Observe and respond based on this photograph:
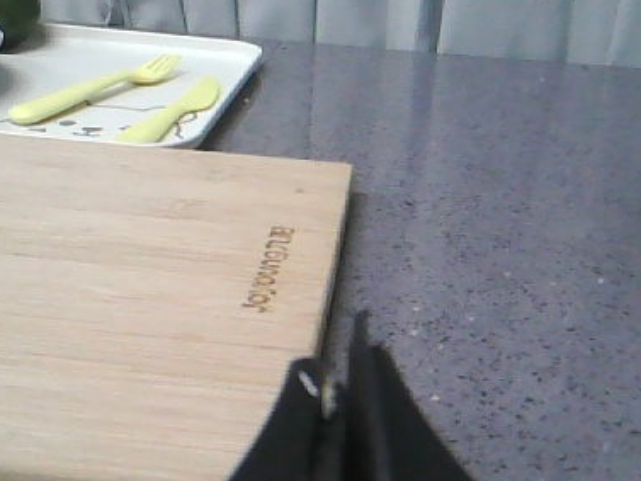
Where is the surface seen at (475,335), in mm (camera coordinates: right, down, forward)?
(58, 36, 319)

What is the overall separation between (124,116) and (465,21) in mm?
352

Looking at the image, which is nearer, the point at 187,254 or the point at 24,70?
the point at 187,254

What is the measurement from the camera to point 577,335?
12.73 inches

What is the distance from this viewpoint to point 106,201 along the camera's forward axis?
37.0 centimetres

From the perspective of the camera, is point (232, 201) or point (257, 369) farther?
point (232, 201)

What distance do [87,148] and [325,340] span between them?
0.617ft

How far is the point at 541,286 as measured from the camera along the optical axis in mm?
359

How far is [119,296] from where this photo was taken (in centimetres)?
29.7

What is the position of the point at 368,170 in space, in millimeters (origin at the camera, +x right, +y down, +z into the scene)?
(27, -40, 472)

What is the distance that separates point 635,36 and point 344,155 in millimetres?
364

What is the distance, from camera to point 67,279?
0.306 metres

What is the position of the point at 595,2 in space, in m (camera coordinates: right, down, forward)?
(0.238, -0.206, 0.714)

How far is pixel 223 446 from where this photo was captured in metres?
0.231

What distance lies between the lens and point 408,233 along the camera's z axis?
0.399m

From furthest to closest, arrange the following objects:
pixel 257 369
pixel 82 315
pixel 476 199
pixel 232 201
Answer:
pixel 476 199, pixel 232 201, pixel 82 315, pixel 257 369

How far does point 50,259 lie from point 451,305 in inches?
6.20

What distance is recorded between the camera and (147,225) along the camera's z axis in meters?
0.351

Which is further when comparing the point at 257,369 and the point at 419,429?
the point at 257,369

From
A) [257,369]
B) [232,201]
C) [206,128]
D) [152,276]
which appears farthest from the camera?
[206,128]

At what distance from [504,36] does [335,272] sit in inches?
18.21

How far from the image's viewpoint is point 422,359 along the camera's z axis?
0.993 feet

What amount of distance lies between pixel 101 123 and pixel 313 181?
0.169 meters
